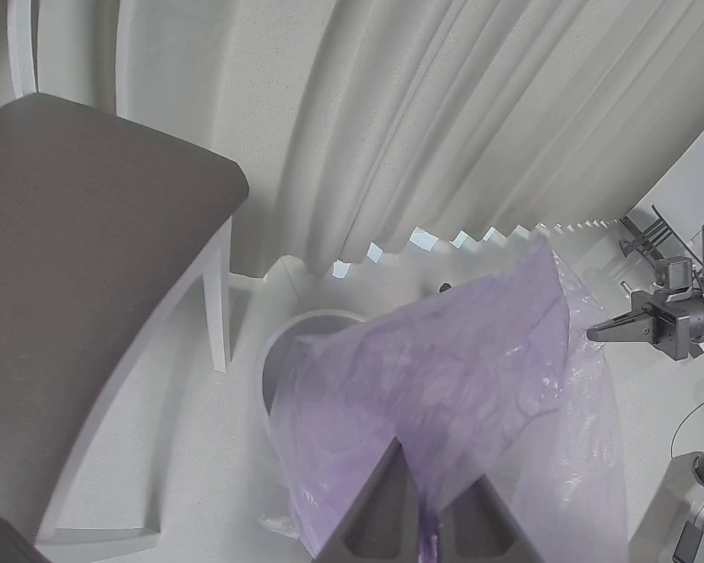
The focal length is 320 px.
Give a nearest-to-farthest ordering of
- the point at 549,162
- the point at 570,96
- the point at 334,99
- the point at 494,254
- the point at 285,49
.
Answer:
the point at 285,49 → the point at 334,99 → the point at 570,96 → the point at 549,162 → the point at 494,254

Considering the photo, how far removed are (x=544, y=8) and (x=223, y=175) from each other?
631mm

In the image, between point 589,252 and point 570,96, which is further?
point 589,252

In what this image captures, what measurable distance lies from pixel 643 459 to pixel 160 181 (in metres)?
1.398

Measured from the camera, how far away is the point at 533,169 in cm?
83.7

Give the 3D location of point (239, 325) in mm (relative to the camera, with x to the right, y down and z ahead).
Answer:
(-254, 98, 703)

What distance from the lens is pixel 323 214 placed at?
66.6 centimetres

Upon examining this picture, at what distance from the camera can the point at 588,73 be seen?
56.6 cm

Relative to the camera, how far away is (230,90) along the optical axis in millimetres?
428

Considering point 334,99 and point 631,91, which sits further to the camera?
point 631,91

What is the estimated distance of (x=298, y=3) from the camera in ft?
1.074

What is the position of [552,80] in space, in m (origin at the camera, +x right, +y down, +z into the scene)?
(0.470, -0.499, 0.580)

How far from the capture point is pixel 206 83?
16.61 inches

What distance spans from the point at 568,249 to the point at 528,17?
4.386 feet

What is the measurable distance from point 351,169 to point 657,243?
8.398ft

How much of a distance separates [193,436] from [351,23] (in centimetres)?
72.3

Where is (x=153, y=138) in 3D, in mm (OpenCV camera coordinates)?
(-220, -148, 302)

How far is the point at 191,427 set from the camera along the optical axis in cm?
52.9

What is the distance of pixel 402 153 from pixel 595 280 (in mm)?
1387

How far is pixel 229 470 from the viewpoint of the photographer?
1.644 ft

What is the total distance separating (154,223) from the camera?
0.239 m

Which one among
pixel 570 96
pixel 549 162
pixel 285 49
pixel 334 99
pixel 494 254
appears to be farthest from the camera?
pixel 494 254
